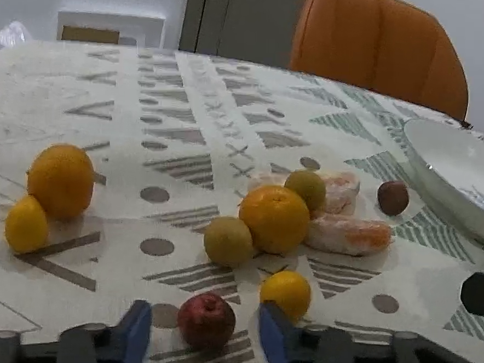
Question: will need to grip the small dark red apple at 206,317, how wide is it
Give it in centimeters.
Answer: Approximately 2.5 centimeters.

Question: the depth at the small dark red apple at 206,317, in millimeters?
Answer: Approximately 166 millimeters.

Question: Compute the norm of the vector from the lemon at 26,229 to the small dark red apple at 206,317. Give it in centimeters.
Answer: Approximately 9.6 centimeters.

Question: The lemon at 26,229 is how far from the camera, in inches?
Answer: Approximately 7.3 inches.

